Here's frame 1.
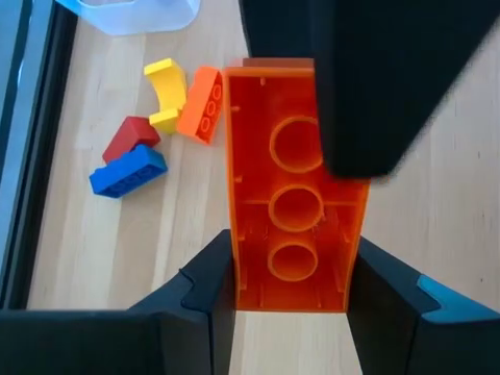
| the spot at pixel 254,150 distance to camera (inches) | 3.1 |
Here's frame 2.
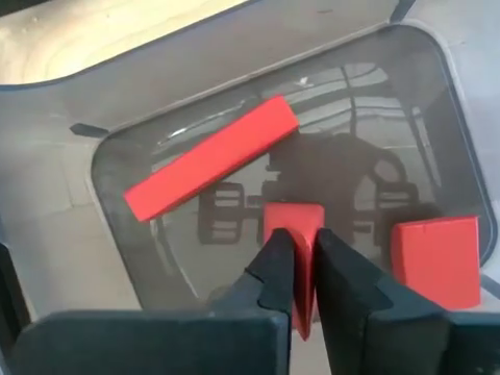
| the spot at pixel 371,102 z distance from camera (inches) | 6.3 |
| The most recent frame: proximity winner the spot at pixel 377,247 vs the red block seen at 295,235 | red block seen at 295,235 |
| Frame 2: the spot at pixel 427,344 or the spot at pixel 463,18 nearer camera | spot at pixel 427,344 |
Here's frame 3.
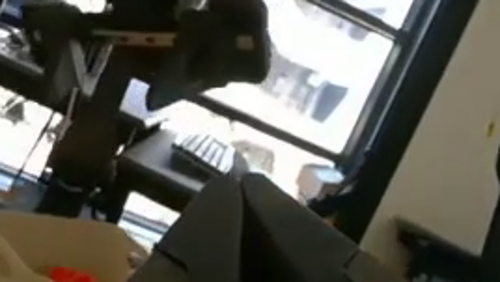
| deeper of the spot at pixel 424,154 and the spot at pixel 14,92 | spot at pixel 424,154 |
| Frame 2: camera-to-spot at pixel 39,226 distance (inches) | 7.2 |
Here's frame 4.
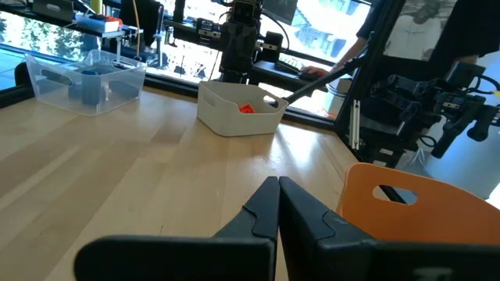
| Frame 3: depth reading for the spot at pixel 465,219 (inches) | 143.3 |
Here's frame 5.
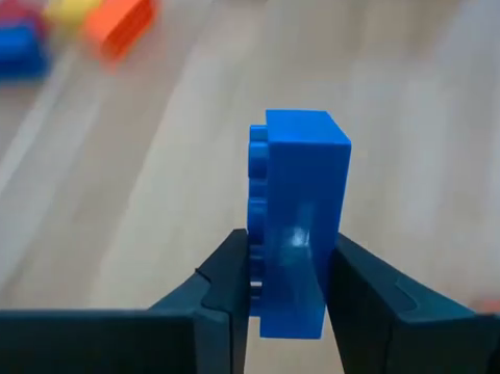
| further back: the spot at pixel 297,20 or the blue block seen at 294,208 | spot at pixel 297,20 |
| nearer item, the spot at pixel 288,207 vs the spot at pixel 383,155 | spot at pixel 288,207 |
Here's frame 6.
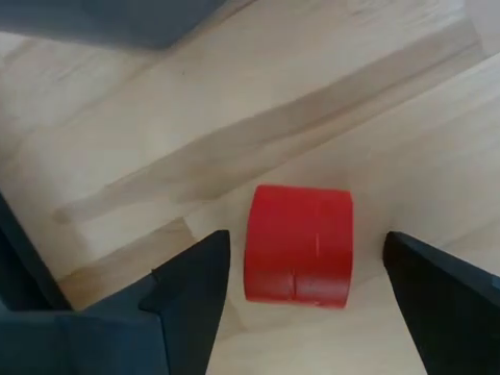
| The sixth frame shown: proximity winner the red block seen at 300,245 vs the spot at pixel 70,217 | red block seen at 300,245 |
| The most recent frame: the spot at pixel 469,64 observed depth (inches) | 3.9 |
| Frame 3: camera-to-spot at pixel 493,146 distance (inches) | 140.4 |
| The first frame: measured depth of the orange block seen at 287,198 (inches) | 3.3 |
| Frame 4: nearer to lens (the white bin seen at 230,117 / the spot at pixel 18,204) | spot at pixel 18,204 |
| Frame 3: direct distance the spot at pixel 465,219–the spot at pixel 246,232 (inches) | 148.6 |
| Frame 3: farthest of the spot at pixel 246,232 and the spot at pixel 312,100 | spot at pixel 312,100 |
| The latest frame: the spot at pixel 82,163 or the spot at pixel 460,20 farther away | spot at pixel 82,163 |
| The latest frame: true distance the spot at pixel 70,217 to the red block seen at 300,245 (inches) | 3.3 |
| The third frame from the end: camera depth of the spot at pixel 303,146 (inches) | 25.3 |
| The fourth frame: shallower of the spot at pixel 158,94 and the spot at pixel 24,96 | spot at pixel 24,96 |
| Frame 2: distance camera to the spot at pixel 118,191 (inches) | 7.0 |
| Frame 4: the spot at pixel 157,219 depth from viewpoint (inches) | 12.0 |
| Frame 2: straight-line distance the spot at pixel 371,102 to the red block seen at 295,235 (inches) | 3.7 |
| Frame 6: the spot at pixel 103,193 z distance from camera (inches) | 4.8 |
